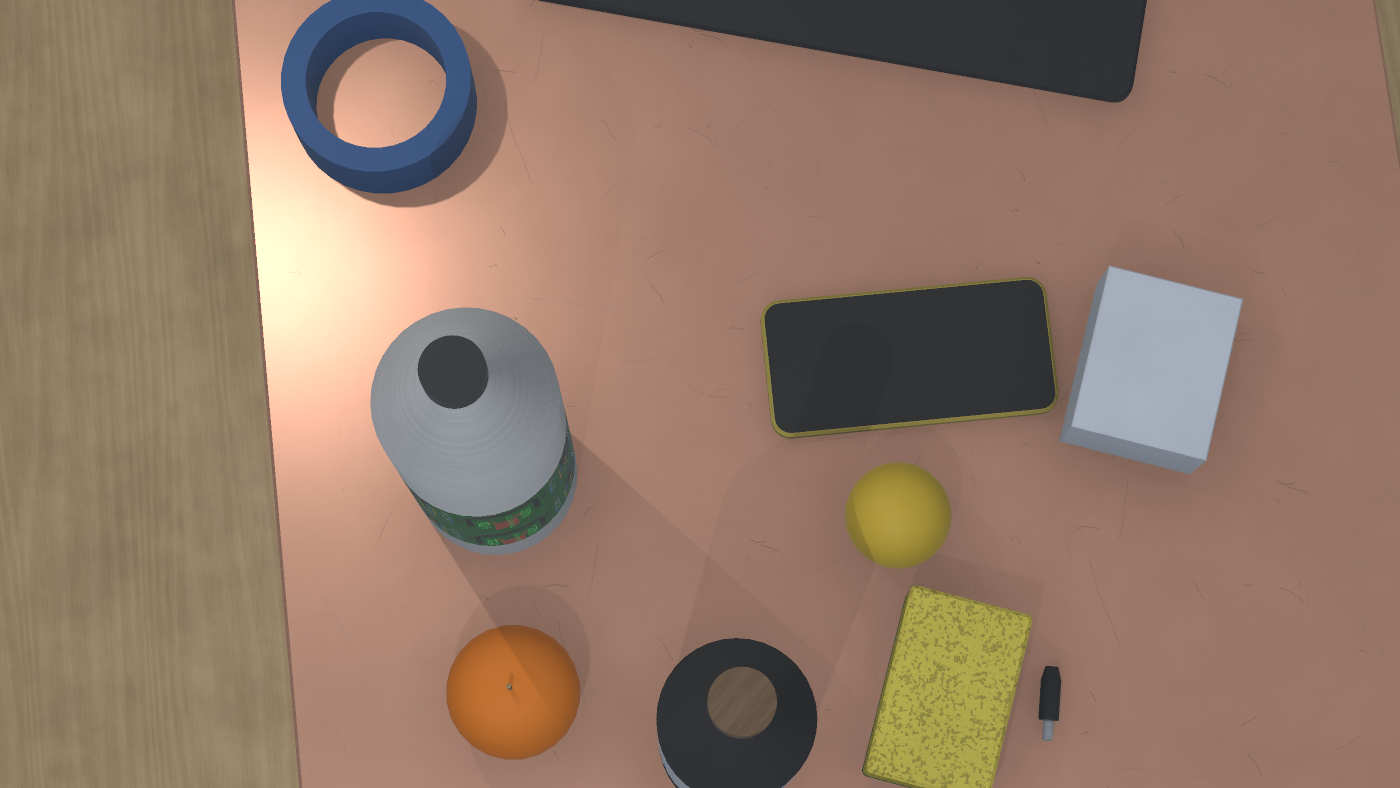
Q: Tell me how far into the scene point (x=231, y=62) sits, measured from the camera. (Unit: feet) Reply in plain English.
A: Maybe 7.4 feet.
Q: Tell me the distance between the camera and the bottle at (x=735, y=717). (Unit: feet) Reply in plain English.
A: I'd say 4.0 feet.
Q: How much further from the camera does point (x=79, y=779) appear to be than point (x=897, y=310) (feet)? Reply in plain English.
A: About 2.0 feet.
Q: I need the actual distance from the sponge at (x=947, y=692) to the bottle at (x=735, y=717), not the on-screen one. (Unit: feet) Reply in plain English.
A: I'd say 0.9 feet.
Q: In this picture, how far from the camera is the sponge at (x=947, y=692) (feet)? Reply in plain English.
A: Looks like 4.9 feet.
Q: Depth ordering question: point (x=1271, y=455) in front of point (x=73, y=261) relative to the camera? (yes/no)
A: yes
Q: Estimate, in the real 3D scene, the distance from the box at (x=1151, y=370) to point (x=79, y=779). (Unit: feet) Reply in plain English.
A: Straight line: 3.3 feet.
